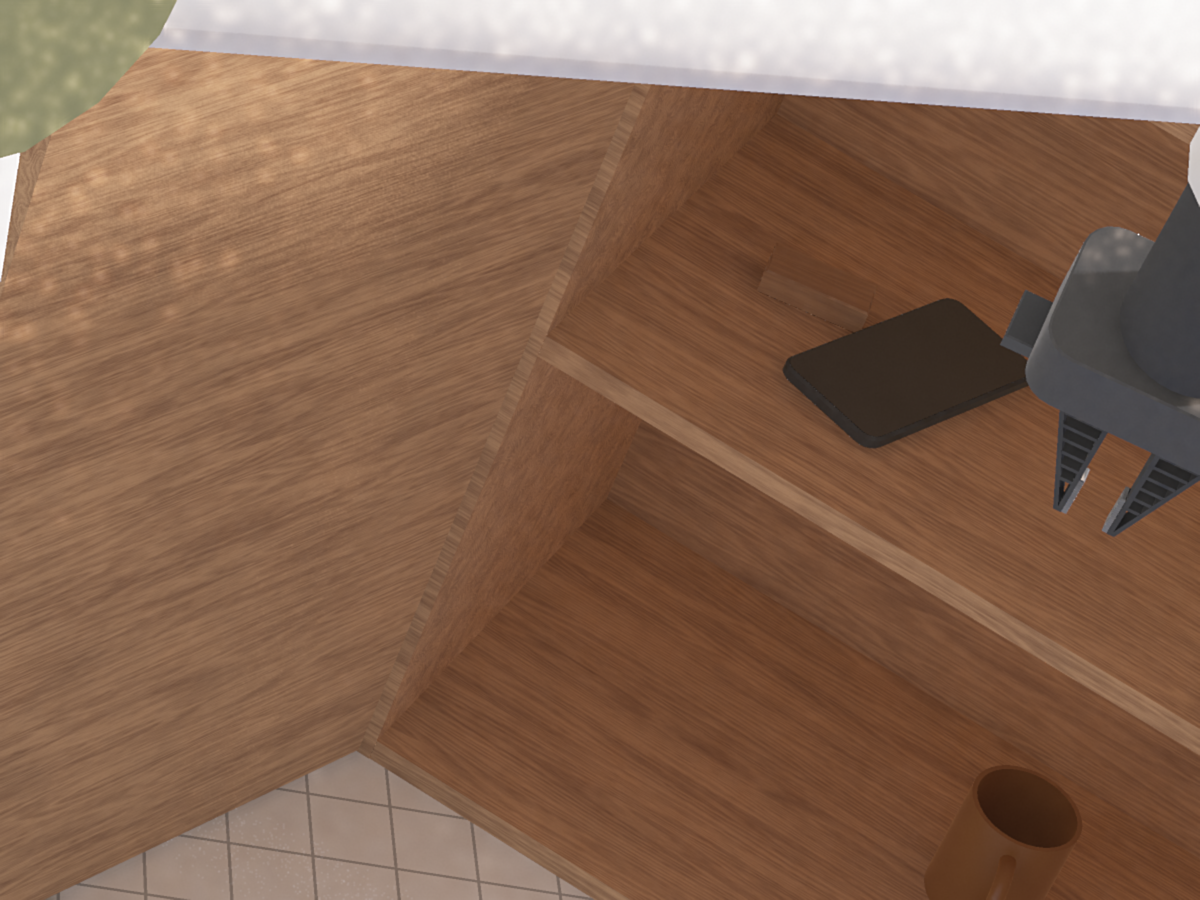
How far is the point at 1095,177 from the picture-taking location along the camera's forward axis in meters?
2.426

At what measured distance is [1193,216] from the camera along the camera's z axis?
45.13 inches

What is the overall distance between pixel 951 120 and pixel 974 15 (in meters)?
1.550

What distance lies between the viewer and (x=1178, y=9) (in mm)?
965

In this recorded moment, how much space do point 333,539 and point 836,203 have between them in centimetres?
38.5

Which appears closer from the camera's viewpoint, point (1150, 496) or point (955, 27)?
point (955, 27)

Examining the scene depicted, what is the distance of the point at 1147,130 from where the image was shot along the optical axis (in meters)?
2.398

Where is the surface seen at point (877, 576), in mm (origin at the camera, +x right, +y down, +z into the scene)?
(169, 77, 2618)

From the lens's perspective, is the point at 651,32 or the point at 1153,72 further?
the point at 1153,72

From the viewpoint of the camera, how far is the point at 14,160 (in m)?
0.752

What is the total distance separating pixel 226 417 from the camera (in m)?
2.083

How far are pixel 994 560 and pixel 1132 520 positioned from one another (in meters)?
0.963

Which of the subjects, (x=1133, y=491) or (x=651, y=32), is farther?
(x=1133, y=491)

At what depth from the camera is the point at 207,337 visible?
2.019m

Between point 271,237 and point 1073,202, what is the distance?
609mm

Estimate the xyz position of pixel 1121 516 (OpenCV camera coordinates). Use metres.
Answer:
(0.155, 0.020, 1.283)

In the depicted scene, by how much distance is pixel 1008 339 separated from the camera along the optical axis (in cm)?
122.8

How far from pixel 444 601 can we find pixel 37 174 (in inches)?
24.81

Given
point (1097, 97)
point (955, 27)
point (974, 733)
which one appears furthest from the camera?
point (974, 733)

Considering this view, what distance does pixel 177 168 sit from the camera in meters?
1.902

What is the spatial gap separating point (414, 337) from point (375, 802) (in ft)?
1.195

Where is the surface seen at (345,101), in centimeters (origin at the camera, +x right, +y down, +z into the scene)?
(-11.6, -15.9, 196.9)

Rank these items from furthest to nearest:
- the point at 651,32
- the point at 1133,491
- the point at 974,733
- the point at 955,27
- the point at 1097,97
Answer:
the point at 974,733
the point at 1133,491
the point at 1097,97
the point at 955,27
the point at 651,32
